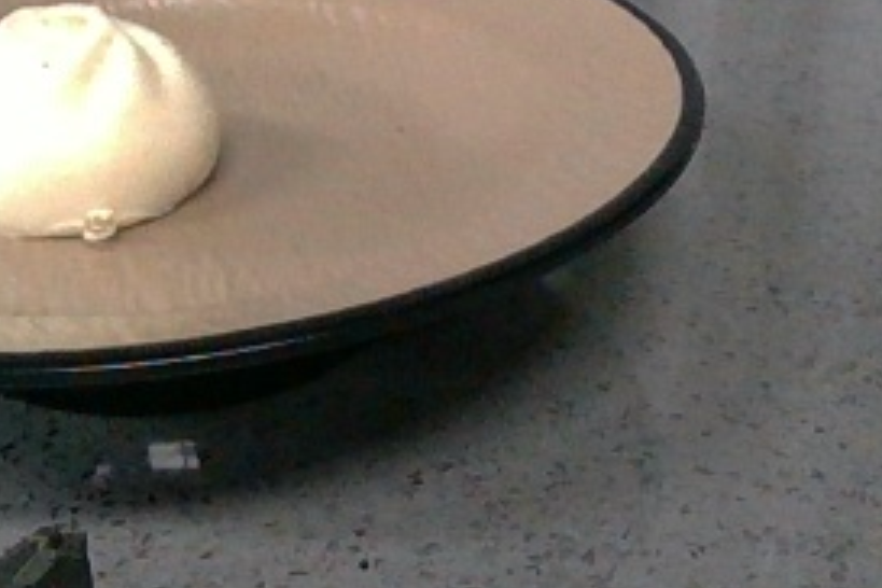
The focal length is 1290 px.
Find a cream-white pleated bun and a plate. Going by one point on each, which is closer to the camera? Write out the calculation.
Cream-white pleated bun: at (69, 127), depth: about 24.1 cm
Plate: at (450, 111), depth: about 30.2 cm
Compare the depths: 24.1 < 30.2
Answer: cream-white pleated bun
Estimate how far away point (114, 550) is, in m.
0.21
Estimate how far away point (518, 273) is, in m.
0.20
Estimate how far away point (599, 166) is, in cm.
23.7
